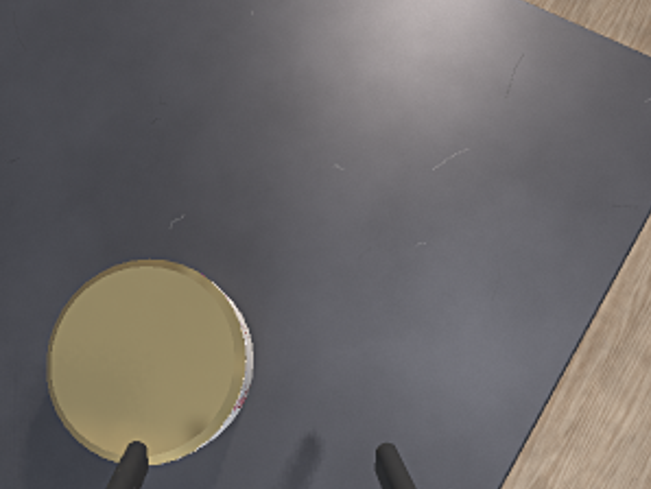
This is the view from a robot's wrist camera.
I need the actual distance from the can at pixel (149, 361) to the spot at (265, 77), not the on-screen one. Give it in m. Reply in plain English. The straight-line distance between the can at pixel (149, 361) and the spot at (265, 77) is 0.156m.
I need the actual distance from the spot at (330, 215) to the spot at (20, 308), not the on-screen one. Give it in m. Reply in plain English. The straight-line distance between the spot at (330, 215) and the spot at (20, 308) is 0.160m.
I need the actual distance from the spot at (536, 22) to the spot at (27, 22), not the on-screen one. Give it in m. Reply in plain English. The straight-line distance between the spot at (536, 22) and the spot at (27, 22) is 0.267m.
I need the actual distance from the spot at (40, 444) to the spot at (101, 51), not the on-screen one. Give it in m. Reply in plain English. The straight-line distance between the spot at (40, 444) and the spot at (101, 51) is 0.204m.
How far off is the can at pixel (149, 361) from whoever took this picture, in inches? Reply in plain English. The can at pixel (149, 361) lies at roughly 7.9in from the camera.
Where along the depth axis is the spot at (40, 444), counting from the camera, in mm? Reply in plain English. The range from the camera to the spot at (40, 444) is 222mm.
